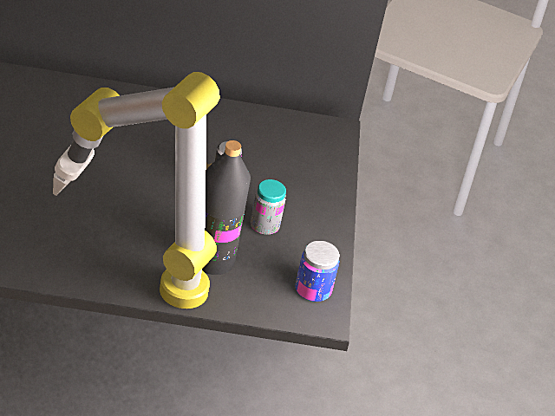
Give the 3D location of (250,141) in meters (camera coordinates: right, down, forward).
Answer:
(-0.061, -0.148, 3.583)

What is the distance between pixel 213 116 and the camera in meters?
3.628

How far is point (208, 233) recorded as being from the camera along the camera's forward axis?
3139mm

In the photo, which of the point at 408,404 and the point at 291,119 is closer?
the point at 291,119

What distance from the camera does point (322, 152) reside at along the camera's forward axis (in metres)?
3.592

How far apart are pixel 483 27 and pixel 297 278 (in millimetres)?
1674

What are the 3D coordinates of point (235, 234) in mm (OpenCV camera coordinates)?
(-84, 53, 3201)

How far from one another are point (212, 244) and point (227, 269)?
140mm

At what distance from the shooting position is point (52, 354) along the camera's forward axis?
13.494 feet

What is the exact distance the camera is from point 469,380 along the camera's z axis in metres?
4.268

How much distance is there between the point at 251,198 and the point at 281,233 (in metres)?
0.119

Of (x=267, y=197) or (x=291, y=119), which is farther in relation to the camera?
(x=291, y=119)

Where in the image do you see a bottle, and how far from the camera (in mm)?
[225, 206], 3132 mm

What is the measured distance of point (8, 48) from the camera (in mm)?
3779

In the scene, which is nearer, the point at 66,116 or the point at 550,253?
the point at 66,116

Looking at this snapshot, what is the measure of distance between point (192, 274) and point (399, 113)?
6.814 ft

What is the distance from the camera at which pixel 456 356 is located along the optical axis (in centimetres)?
432.4

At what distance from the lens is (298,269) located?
3.237 metres
